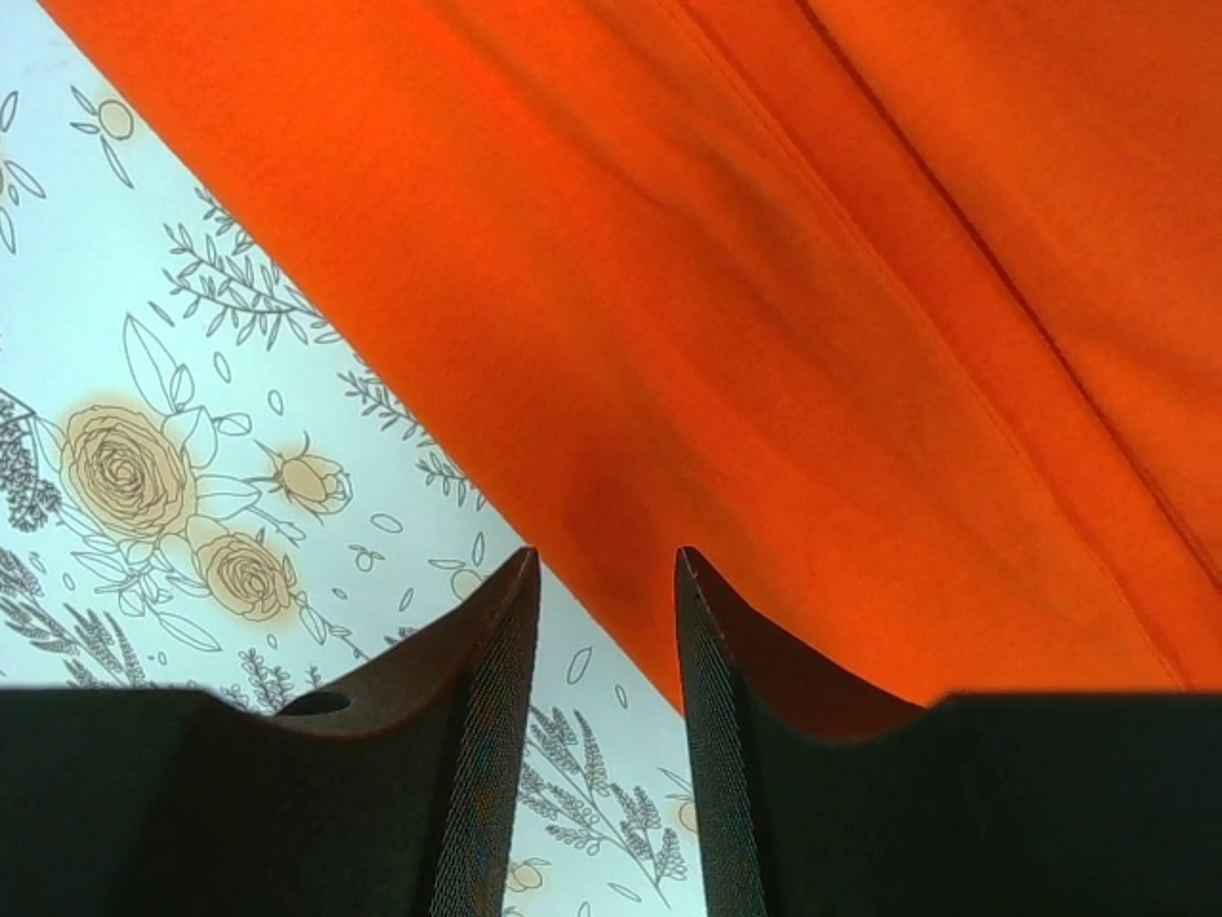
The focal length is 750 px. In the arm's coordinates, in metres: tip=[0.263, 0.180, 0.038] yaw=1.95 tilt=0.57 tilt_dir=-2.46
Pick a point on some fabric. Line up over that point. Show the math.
Fabric: at (825, 295)
Going straight down, the gripper lands at: (624, 520)
Gap right in the image ≈ 0.039 m
Gap up in the image ≈ 0.052 m
Image right, in the arm's axes = (cos(yaw), sin(yaw)) = (cos(1.95), sin(1.95)) = (-0.370, 0.929)
Image up, in the arm's axes = (-sin(yaw), cos(yaw)) = (-0.929, -0.370)
Move = gap right · image right + gap up · image up = 0.039 · (-0.370, 0.929) + 0.052 · (-0.929, -0.370) = (-0.063, 0.017) m
Target = tip + move = (0.263, 0.180) + (-0.063, 0.017) = (0.200, 0.197) m
Distance to move = √((-0.063)² + 0.017²) = 0.065 m
Lined up before moving (within 0.02 m)? 0.065 ≥ 0.02, so no
